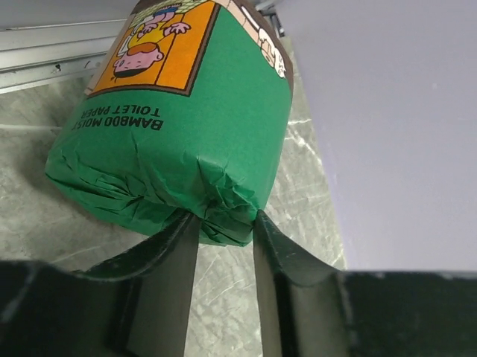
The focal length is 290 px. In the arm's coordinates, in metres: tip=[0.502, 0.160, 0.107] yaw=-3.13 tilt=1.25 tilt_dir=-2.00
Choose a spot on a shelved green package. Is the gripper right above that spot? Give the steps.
Shelved green package: at (176, 129)
Where the gripper would land: (225, 214)
Gap right in the picture ≈ -0.043 m
Gap up in the picture ≈ 0.031 m
Picture right, in the arm's axes = (cos(yaw), sin(yaw)) = (cos(-3.13), sin(-3.13)) = (-1.000, -0.012)
Picture up, in the arm's axes = (-sin(yaw), cos(yaw)) = (0.012, -1.000)
Move = gap right × picture right + gap up × picture up = -0.043 × (-1.000, -0.012) + 0.031 × (0.012, -1.000) = (0.043, -0.030) m
Goal = tip + move = (0.502, 0.160) + (0.043, -0.030) = (0.545, 0.130) m
Distance to move = √(0.043² + (-0.030)²) = 0.052 m
Lined up (within 0.02 m)? 0.052 ≥ 0.02, so no
